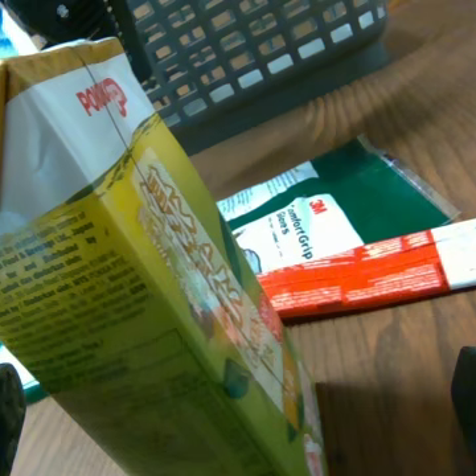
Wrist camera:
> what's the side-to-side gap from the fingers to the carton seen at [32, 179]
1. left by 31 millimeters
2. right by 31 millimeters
1
